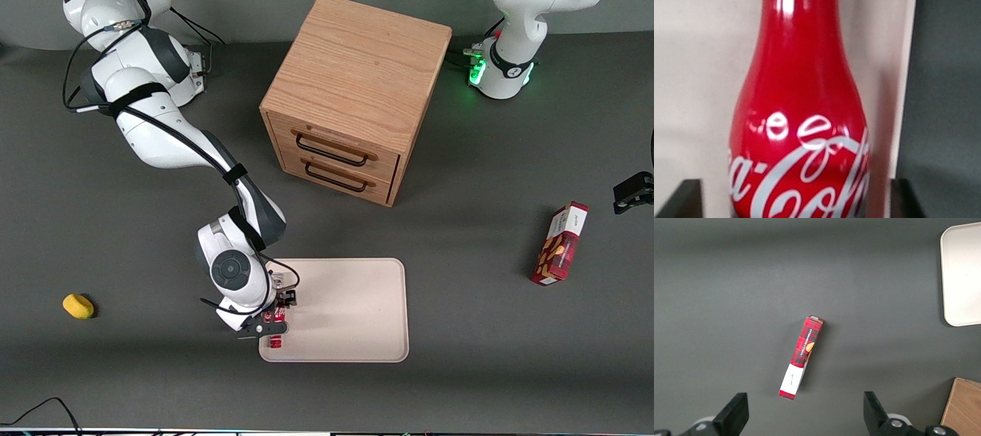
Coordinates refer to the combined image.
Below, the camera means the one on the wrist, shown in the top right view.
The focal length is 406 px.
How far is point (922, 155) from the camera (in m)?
0.183
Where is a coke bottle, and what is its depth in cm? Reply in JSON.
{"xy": [802, 118], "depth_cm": 12.6}
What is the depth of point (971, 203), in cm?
18.3
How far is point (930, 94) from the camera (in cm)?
18.1
